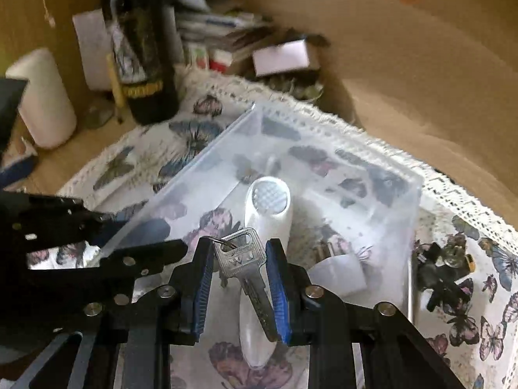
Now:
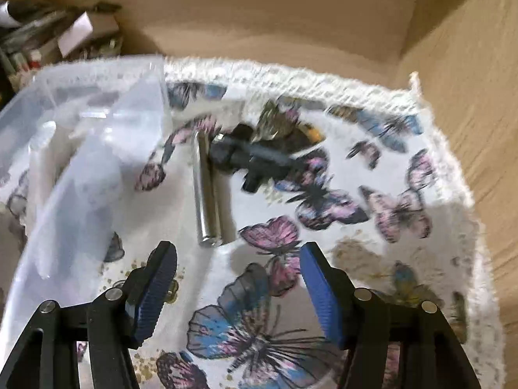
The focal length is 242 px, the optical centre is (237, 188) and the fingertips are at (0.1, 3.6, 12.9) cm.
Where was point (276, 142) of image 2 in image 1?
[453, 270]
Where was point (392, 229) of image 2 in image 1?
[485, 351]
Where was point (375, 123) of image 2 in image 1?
[501, 260]
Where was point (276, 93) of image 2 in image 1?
[453, 213]
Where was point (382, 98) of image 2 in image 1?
[511, 237]
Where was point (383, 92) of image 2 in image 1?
[512, 233]
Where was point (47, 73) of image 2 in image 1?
[268, 107]
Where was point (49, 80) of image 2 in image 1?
[266, 114]
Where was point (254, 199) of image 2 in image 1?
[431, 316]
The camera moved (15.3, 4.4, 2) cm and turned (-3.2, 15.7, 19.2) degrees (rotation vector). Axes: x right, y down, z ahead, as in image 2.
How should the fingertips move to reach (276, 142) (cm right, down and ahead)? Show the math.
Match in image 1: (453, 270)
Lens distortion: too large to triangulate
Depth ≈ 20.4 cm
Right of the camera = (x − centre x) × depth ÷ focal length = (276 − 237) × 20.4 ÷ 242 = 3.3 cm
Down from the camera = (y − centre y) × depth ÷ focal length = (142 − 188) × 20.4 ÷ 242 = -3.9 cm
Offset = (right, down, depth) − fingertips = (3.3, -3.9, 20.4) − (0.1, 3.6, 12.9) = (3.2, -7.5, 7.5) cm
Between the fingers? no
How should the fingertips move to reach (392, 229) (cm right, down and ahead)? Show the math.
Match in image 1: (485, 351)
Lens distortion: too large to triangulate
Depth ≈ 16.4 cm
Right of the camera ≈ 12.5 cm
Down from the camera ≈ 3.4 cm
Offset = (right, down, depth) − fingertips = (12.5, 3.4, 16.4) − (0.1, 3.6, 12.9) = (12.4, -0.2, 3.5) cm
Between the fingers? no
